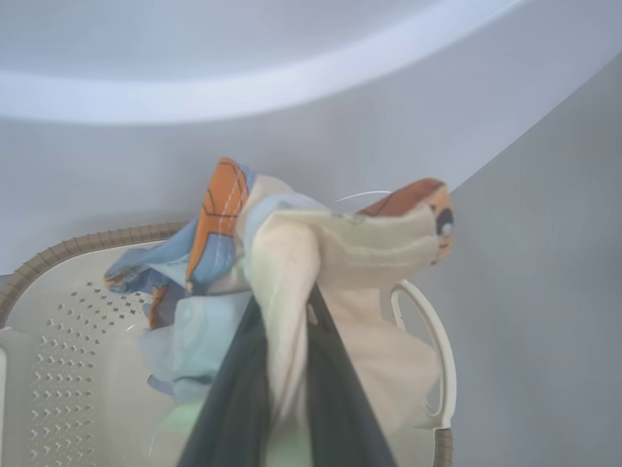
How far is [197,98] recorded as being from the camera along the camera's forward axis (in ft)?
0.571

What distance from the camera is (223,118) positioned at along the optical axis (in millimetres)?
185

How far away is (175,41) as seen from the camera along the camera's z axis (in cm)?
14.8

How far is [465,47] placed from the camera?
0.175 meters

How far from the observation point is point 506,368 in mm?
441

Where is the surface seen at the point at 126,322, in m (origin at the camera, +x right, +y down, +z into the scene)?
(-0.175, 0.084, 0.288)

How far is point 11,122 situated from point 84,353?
0.193 m

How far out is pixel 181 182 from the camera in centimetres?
21.4

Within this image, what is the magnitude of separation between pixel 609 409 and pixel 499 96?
52.1 cm

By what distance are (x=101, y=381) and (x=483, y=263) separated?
52.2cm

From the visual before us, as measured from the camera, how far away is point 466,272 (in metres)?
0.492

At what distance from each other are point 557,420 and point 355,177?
0.454 m

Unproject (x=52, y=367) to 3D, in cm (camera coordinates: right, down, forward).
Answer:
(-19.2, 9.9, 21.8)

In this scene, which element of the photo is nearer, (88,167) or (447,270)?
(88,167)

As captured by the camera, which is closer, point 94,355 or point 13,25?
point 13,25

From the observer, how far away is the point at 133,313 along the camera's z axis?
29.2cm

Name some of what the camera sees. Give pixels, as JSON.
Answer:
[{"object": "cloth", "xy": [361, 239]}]

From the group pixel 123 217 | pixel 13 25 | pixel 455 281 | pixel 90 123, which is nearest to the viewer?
pixel 13 25
